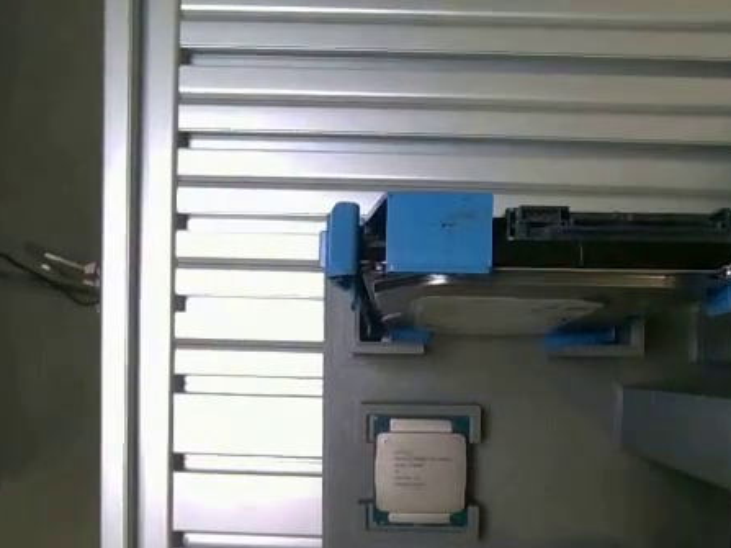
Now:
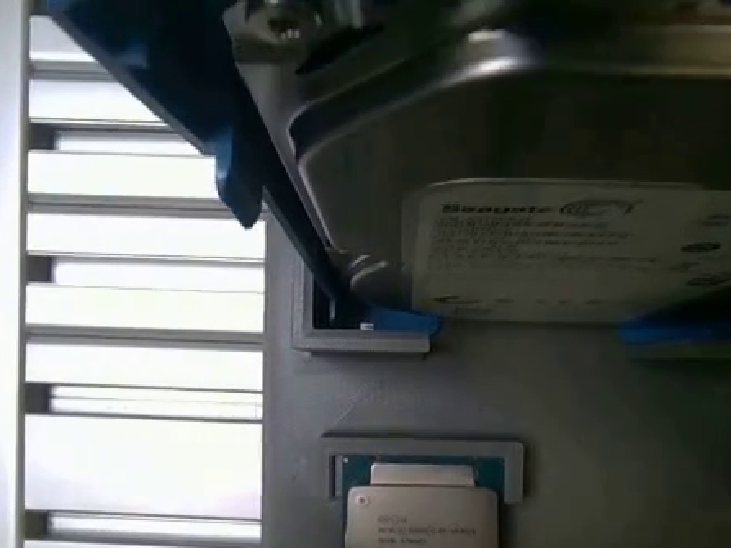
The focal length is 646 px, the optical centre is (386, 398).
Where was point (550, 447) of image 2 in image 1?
[498, 409]
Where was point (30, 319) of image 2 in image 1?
[177, 335]
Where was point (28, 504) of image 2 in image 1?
[175, 449]
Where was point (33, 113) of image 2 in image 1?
[179, 208]
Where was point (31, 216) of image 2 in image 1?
[178, 271]
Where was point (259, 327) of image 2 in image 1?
[321, 339]
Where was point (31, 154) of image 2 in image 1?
[177, 233]
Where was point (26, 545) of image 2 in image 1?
[175, 475]
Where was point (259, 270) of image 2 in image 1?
[320, 302]
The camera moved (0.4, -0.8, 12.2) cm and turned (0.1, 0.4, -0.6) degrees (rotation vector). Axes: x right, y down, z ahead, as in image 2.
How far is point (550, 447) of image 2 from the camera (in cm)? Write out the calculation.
Match in image 1: (498, 409)
Lens distortion: small
Without the rotation = (498, 409) rotated by (-0.1, -0.4, 0.6) degrees = (493, 411)
Shift in x = 493 − 550 = -57 px
Pixels from centre = 493 − 386 = 107 px
Depth = (focal length × move right − pixels from centre × move ahead) / shift = (646 × 0.4 − 107 × 12.2) / (-57) = (258.4 − 1305.4) / (-57) = -1047 / (-57) = 18.4 cm
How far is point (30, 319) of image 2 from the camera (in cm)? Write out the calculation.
Match in image 1: (177, 335)
Lens distortion: small
Without the rotation = (177, 335) rotated by (-0.1, -0.4, 0.6) degrees = (173, 334)
Shift in x = 173 − 30 = 143 px
Pixels from centre = 173 − 386 = -213 px
Depth = (focal length × move right − pixels from centre × move ahead) / shift = (646 × 0.4 − (-213) × 12.2) / 143 = (258.4 − (-2598.6)) / 143 = 2857 / 143 = 20.0 cm
